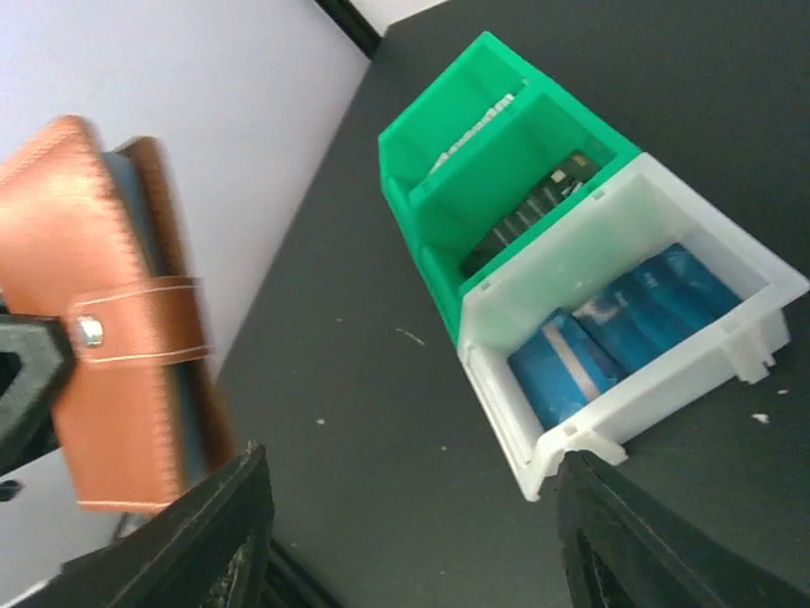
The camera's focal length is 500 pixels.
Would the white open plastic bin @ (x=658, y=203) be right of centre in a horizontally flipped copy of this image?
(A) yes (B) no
(B) no

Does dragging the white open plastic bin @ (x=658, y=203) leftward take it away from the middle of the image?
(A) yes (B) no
(B) no

